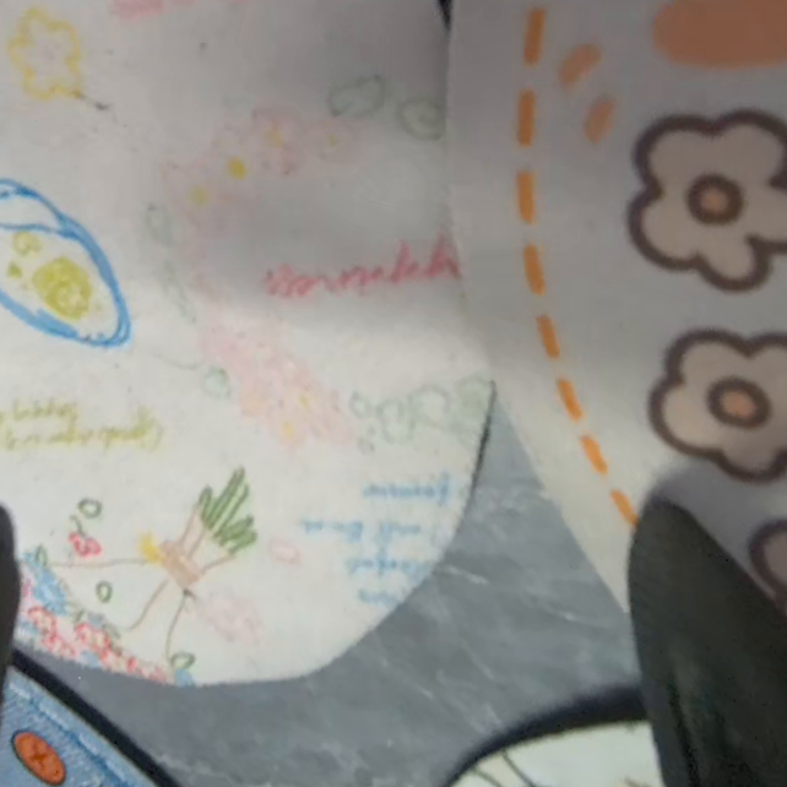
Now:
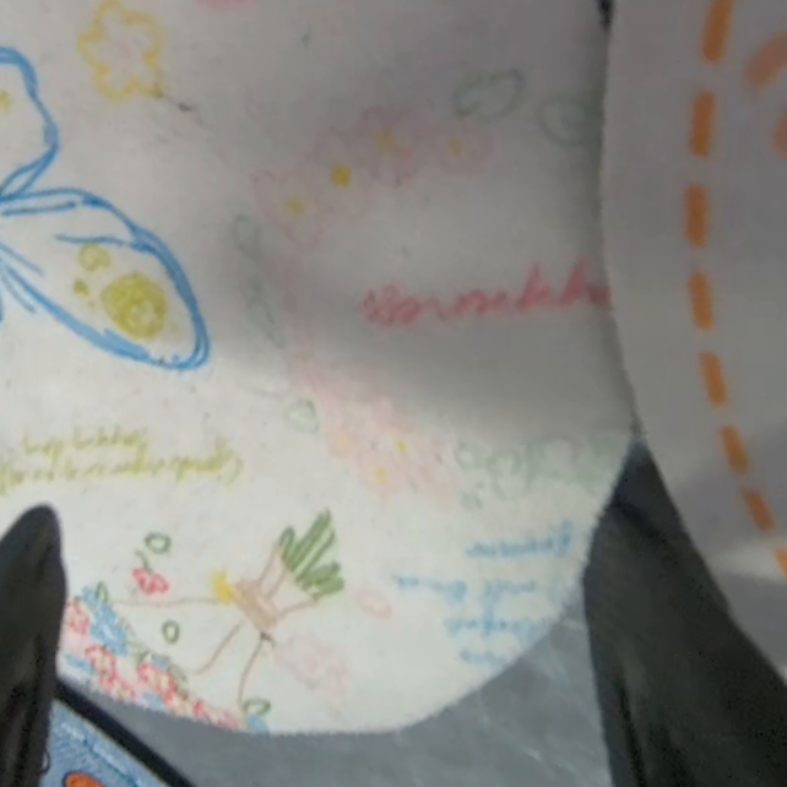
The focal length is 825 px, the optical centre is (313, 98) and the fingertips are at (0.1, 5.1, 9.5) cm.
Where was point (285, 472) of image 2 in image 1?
[202, 435]
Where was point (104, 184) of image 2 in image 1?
[33, 175]
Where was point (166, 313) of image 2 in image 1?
[90, 294]
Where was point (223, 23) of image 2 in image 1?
[132, 32]
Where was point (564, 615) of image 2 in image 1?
[444, 560]
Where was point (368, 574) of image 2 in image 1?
[278, 522]
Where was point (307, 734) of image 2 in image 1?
[228, 684]
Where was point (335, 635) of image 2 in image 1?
[249, 587]
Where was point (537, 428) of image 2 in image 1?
[414, 382]
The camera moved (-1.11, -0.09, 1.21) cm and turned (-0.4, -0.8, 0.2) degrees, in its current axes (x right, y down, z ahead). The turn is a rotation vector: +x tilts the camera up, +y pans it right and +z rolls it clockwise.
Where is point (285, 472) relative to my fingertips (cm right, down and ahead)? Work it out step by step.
Match in image 1: (202, 435)
Lens distortion: small
Without the rotation = (202, 435) rotated by (0.4, 0.8, -0.2) degrees = (215, 428)
Disparity in x = 215 - 285 = -70 px
Pixels from centre = 215 - 313 = -98 px
Depth = (focal length · move right - pixels from centre · move ahead) / disparity = (825 · (-1.11) - (-98) · 1.21) / (-70) = (-915.75 - (-118.58)) / (-70) = -797.17 / (-70) = 11.4 cm
Right of the camera ≈ -0.4 cm
Down from the camera ≈ 4.8 cm
From the fingertips = (right, down, depth) - fingertips = (-0.4, 4.8, 11.4) - (0.1, 5.1, 9.5) = (-0.5, -0.3, 1.9) cm
Would the fingertips close on that exact spot? no
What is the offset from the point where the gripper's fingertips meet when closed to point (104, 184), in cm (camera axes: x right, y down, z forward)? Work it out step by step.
Match in image 1: (33, 175)
Lens distortion: small
Without the rotation = (33, 175) rotated by (0.4, 0.8, -0.2) degrees = (46, 170)
Disparity in x = 46 - 104 = -58 px
Pixels from centre = 46 - 313 = -267 px
Depth = (focal length · move right - pixels from centre · move ahead) / disparity = (825 · (-1.11) - (-267) · 1.21) / (-58) = (-915.75 - (-323.07)) / (-58) = -592.68 / (-58) = 10.2 cm
Right of the camera = (x - centre x) · depth / focal length = (104 - 313) · 10.2 / 825 = -2.6 cm
Down from the camera = (y - centre y) · depth / focal length = (184 - 98) · 10.2 / 825 = 1.1 cm
From the fingertips = (right, down, depth) - fingertips = (-2.6, 1.1, 10.2) - (0.1, 5.1, 9.5) = (-2.7, -4.0, 0.7) cm
Would the fingertips close on that exact spot? no
